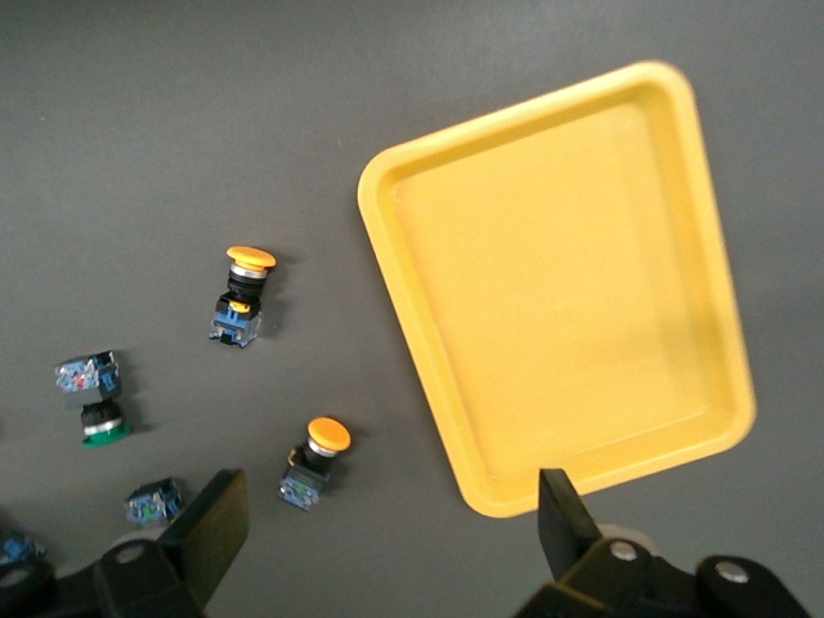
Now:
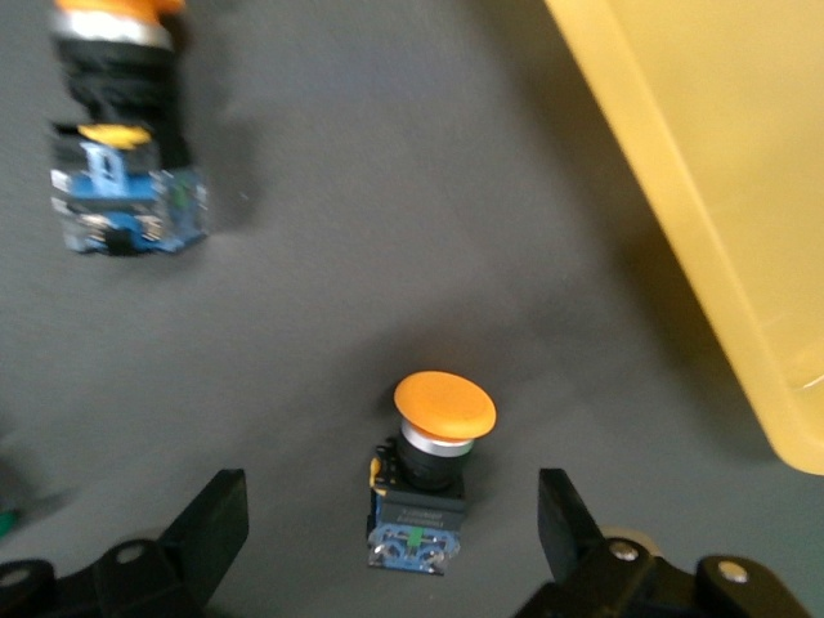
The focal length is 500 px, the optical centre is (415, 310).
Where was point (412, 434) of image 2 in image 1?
[312, 443]
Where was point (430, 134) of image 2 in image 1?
[353, 325]
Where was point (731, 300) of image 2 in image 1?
[448, 424]
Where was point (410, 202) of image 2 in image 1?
[339, 347]
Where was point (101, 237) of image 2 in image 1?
[220, 334]
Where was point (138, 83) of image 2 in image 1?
[251, 289]
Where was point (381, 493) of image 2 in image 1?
[292, 464]
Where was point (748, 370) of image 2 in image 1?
[453, 455]
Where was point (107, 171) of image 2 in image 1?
[231, 315]
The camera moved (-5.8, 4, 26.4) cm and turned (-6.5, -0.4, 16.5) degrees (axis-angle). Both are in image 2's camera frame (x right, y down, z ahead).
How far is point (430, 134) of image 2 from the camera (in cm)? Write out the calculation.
Match in image 1: (353, 325)
Lens distortion: small
Without the rotation = (353, 325) rotated by (6.5, 0.4, -16.5) degrees = (355, 286)
Parallax in y = 286 − 134 = 152 px
Pixels from centre = 286 − 310 = -24 px
Depth = (focal length × move down − pixels from centre × move ahead) / parallax = (500 × 4 − (-24) × 26.4) / 152 = (2000 − (-633.6)) / 152 = 2633.6 / 152 = 17.3 cm
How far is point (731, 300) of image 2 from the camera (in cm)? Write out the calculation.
Match in image 1: (448, 424)
Lens distortion: small
Without the rotation = (448, 424) rotated by (6.5, 0.4, -16.5) degrees = (473, 352)
Parallax in x = 473 − 731 = -258 px
Pixels from centre = 473 − 415 = 58 px
Depth = (focal length × move right − pixels from centre × move ahead) / parallax = (500 × (-5.8) − 58 × 26.4) / (-258) = (-2900 − 1531.2) / (-258) = -4431.2 / (-258) = 17.2 cm
